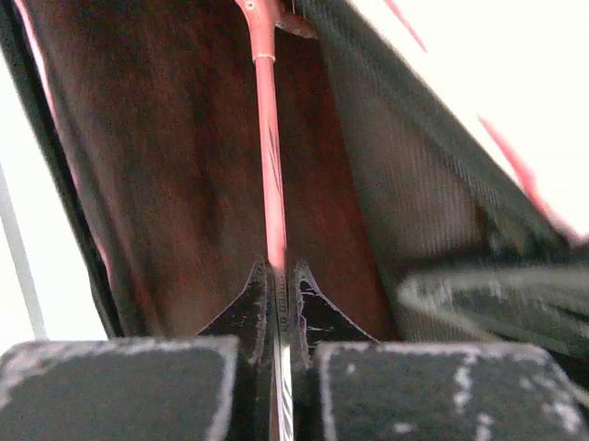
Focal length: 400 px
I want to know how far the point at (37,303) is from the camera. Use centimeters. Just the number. 27.1
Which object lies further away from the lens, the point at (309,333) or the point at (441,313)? point at (441,313)
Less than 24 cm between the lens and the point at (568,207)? yes
